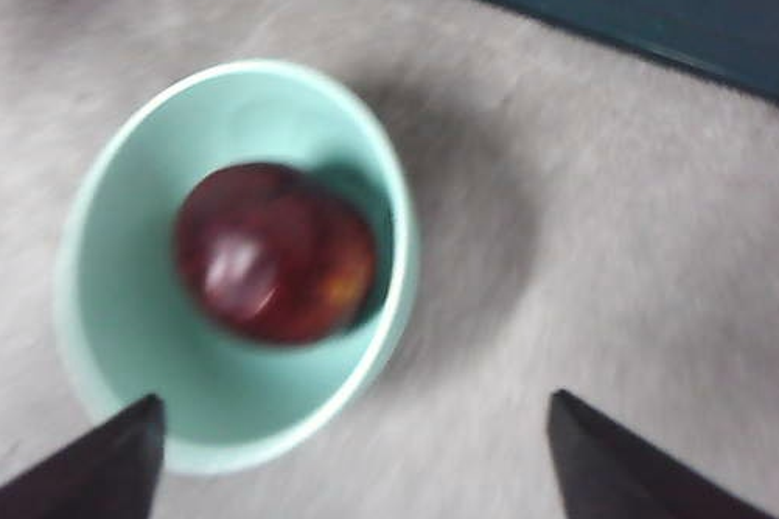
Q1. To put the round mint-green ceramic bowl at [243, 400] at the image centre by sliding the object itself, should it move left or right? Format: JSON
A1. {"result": "right"}

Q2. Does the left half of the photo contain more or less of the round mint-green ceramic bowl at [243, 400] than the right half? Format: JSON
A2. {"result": "more"}

